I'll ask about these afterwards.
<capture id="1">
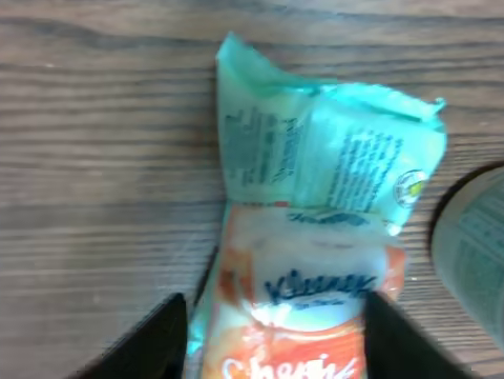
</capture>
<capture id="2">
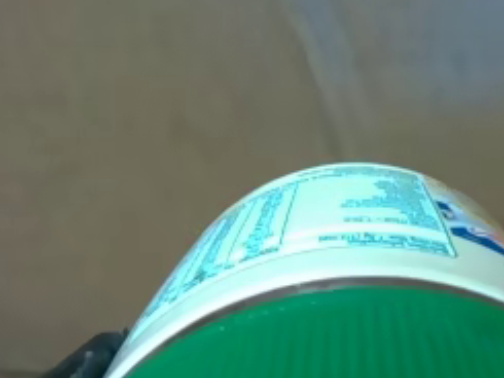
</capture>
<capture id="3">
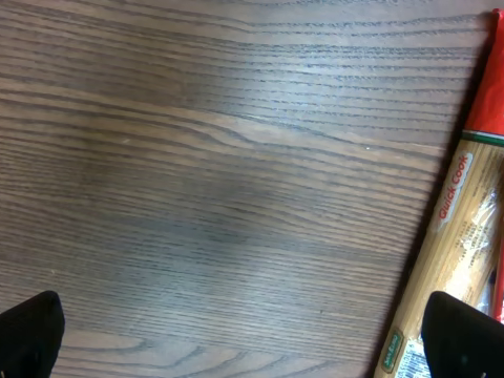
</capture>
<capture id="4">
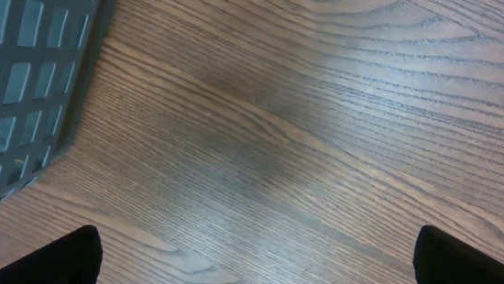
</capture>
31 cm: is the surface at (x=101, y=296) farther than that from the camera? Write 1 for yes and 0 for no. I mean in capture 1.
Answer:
0
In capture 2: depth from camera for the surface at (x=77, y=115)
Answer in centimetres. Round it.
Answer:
~26 cm
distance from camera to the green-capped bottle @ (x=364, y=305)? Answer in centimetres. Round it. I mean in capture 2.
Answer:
~7 cm
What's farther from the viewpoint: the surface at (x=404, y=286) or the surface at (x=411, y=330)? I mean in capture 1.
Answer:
The surface at (x=404, y=286)
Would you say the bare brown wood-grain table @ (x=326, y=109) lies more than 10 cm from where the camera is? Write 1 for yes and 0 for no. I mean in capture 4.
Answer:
1
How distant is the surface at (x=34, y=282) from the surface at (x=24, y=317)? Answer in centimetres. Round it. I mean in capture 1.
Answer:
~2 cm
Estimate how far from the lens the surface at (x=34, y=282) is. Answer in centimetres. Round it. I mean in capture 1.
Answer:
~15 cm
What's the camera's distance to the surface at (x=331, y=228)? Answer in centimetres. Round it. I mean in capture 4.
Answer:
~27 cm
